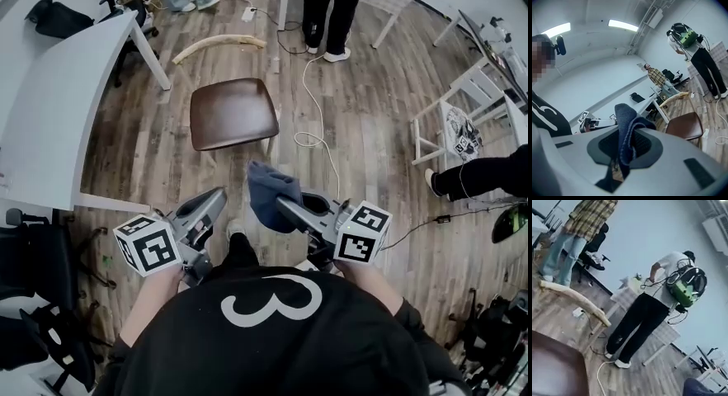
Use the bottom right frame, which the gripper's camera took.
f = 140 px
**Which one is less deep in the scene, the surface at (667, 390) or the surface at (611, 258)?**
the surface at (667, 390)

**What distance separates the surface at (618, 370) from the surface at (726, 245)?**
3.32 m

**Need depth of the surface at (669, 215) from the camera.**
3.09 m

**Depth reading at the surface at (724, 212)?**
2.41 m

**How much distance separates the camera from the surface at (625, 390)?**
1.28 m

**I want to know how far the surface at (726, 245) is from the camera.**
2.64 m

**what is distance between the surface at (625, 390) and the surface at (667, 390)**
0.89 m

